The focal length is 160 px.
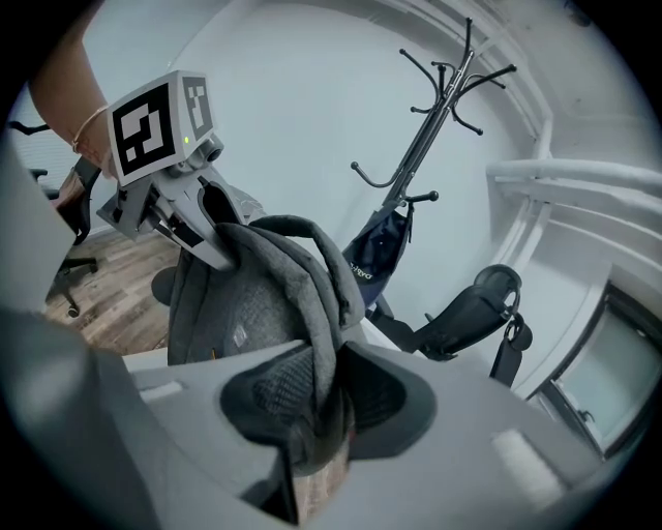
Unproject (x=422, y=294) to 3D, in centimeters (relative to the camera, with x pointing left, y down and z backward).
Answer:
(-89.7, 30.9, -141.9)

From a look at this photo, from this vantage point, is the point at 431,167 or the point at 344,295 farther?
the point at 431,167

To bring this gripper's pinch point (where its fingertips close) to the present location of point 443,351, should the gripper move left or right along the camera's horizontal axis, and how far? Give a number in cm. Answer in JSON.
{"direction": "right", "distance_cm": 63.6}

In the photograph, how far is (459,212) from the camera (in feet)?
3.67

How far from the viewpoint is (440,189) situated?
104.7cm

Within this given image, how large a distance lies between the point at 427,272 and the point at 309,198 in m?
1.22

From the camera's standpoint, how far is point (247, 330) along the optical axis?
12.3 cm

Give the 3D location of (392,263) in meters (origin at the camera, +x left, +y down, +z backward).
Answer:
(-0.153, 0.000, -0.384)

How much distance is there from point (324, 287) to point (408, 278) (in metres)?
1.42

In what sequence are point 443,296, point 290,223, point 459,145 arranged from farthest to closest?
point 443,296 > point 459,145 > point 290,223

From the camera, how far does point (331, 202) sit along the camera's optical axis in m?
1.08

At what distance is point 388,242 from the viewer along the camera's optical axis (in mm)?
384

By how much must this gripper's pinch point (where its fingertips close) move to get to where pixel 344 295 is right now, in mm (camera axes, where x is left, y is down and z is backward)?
(-16, -29, -7)

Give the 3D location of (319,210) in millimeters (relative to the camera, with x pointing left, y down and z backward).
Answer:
(100, -388, -1104)

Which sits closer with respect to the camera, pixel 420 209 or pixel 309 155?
pixel 309 155

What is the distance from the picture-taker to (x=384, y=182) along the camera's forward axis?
3.385 ft

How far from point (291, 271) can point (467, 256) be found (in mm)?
1811

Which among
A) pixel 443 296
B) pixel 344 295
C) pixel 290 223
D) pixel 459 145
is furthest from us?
pixel 443 296

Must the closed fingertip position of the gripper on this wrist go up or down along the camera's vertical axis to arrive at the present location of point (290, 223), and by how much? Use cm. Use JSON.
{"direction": "up", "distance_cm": 9.0}

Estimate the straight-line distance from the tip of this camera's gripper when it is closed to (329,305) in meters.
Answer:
0.02

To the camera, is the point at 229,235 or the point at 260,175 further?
the point at 260,175

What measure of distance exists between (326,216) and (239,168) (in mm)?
762

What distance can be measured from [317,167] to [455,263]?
1514 mm

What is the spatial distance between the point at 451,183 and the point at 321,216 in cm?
112.0

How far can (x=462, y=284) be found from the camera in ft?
4.61

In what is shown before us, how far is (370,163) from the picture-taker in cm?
97.7

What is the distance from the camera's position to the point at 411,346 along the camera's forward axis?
0.68 metres
